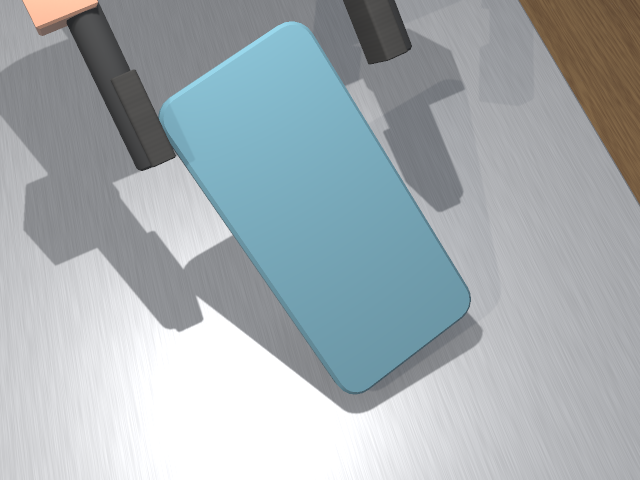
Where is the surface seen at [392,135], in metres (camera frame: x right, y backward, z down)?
(0.039, -0.450, -0.057)

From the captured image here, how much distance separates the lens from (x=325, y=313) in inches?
13.80

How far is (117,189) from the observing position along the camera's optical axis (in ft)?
1.414

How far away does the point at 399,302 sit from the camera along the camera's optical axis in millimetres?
359

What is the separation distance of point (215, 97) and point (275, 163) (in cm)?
3.6

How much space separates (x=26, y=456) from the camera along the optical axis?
1.175 ft

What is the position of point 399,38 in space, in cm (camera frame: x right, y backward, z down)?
(3.2, -33.5, -8.2)

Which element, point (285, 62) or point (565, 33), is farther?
point (565, 33)

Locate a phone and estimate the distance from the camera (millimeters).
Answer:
[316,205], 343 millimeters

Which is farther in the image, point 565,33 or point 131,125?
point 565,33

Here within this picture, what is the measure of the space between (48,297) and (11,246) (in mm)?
37

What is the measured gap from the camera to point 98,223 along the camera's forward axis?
42.0 centimetres

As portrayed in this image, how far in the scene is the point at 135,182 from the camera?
433 mm

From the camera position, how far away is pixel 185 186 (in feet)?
1.417

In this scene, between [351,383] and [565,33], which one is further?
[565,33]

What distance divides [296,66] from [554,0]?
1197 mm

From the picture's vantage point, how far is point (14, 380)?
1.234ft

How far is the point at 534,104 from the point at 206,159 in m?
0.216
